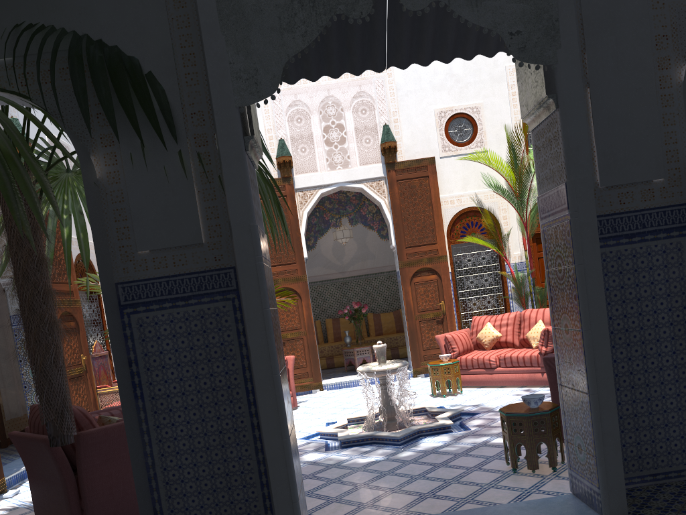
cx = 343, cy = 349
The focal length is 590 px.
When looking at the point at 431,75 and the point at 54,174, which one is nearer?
the point at 54,174

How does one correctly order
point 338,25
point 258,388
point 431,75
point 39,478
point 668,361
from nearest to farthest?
point 258,388 < point 668,361 < point 338,25 < point 39,478 < point 431,75

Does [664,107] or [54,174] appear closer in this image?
[664,107]

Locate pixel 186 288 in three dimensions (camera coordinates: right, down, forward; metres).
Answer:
(-0.61, -0.24, 2.29)

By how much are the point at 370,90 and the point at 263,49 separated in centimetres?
521

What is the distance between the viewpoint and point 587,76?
2.27 meters

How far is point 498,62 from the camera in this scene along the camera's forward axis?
677cm

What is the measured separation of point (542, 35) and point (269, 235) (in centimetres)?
502

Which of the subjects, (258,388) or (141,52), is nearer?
(258,388)

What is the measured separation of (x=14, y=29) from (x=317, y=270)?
23.1ft

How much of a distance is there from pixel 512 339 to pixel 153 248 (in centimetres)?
434

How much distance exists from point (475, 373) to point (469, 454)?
236 cm

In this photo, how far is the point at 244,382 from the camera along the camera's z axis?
2.33m

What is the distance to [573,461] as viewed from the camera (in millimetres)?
2314

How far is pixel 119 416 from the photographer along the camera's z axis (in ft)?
11.8

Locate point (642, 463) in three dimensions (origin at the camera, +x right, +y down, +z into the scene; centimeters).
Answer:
(122, 46, 239)

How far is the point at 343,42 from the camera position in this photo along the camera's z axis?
281 centimetres

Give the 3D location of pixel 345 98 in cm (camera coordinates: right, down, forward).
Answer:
(3, -290, 675)

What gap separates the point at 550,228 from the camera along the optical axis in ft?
7.28

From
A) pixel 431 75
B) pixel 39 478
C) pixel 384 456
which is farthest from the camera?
pixel 431 75

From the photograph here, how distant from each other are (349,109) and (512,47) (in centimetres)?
511

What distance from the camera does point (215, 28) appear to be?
6.40ft

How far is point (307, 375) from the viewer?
22.7 feet
